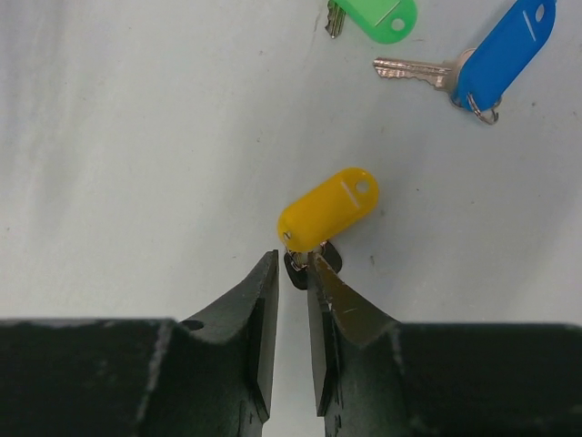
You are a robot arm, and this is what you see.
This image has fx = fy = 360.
How far are pixel (x=274, y=33) and pixel (x=73, y=236) from each other (cm)? 15 cm.
Compare the depth of pixel (x=35, y=16) and pixel (x=416, y=99). Which is farther? Pixel (x=35, y=16).
How far away does pixel (x=335, y=126) sit from the point where this was shot (cm)? 16 cm.
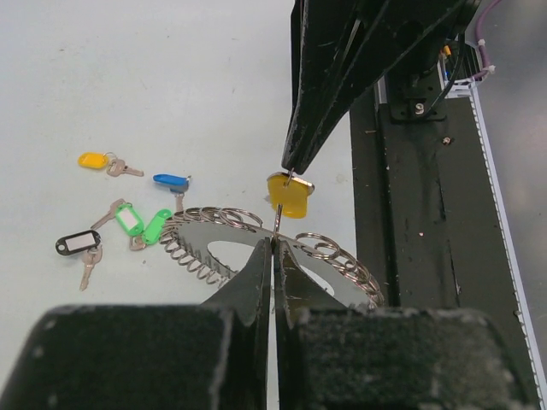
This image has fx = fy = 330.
How far are pixel (x=126, y=125) and pixel (x=55, y=281) from each other (cm)? 23 cm.
Compare the depth of pixel (x=420, y=266) and pixel (x=126, y=125). Which is farther? Pixel (x=126, y=125).
How far away does pixel (x=382, y=283) sit from the point where this was shot (cm)? 37 cm.
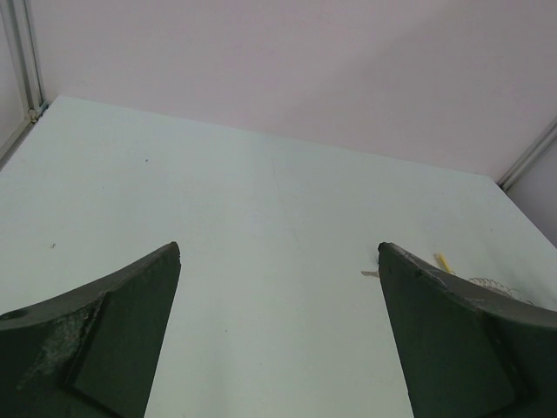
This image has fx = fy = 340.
How far are pixel (x=257, y=175) and pixel (x=113, y=312) from each other (cm)? 57 cm.
Compare the depth of pixel (x=322, y=124) and pixel (x=441, y=342). Which is farther? Pixel (x=322, y=124).
How far away does pixel (x=257, y=175) sit from the point where this was shot (cm)? 65 cm.
